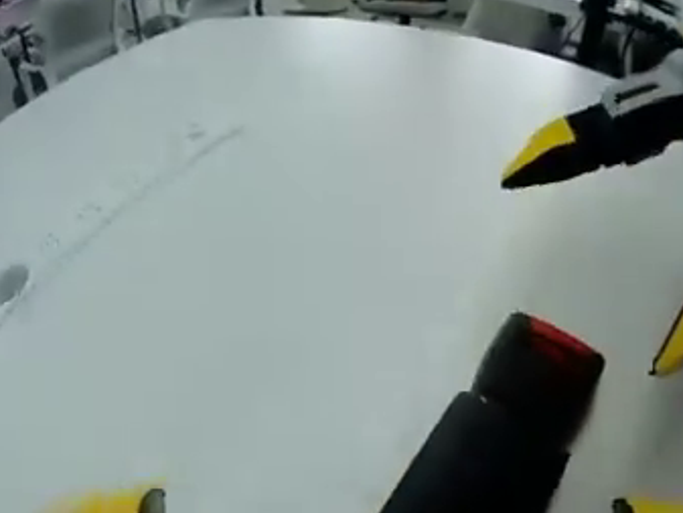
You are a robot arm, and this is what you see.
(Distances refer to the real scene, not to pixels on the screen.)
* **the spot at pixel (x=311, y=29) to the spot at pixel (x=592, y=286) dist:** 74.6 cm
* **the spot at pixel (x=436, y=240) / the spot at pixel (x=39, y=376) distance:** 24.7 cm
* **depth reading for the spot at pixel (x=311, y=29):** 76.4 cm
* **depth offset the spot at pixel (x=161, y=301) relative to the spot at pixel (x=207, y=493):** 8.2 cm
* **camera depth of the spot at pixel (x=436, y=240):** 25.4 cm
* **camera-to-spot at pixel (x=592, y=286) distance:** 21.9 cm
